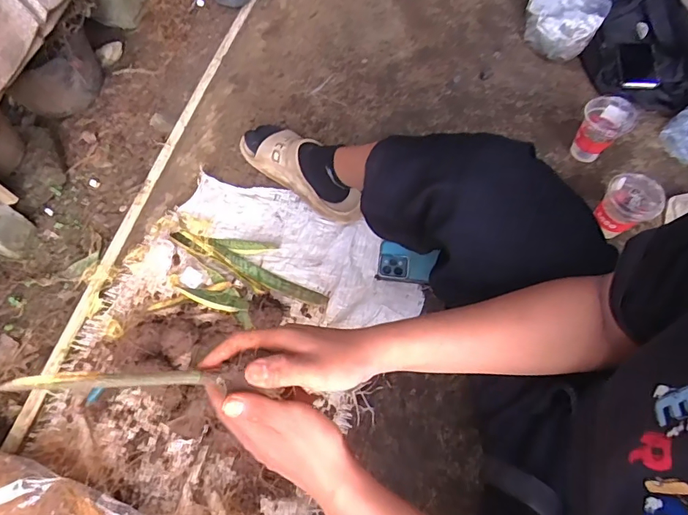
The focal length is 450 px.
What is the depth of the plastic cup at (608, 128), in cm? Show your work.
Edges: (570, 154), (632, 104)
Real size ~ 15.8 cm
Apparent size = sqrt((632 - 570)**2 + (154 - 104)**2) = 80 px
Depth = focal length * real size / apparent size = 450 * 15.8 / 80 = 88.9 cm
